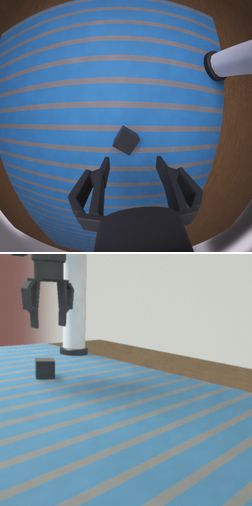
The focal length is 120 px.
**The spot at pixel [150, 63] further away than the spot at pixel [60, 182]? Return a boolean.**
false

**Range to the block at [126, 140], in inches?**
9.2

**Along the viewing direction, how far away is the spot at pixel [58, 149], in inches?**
10.9

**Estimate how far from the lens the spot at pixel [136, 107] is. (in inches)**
10.2

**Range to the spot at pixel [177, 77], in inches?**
9.7

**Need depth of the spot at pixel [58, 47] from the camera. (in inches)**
8.6

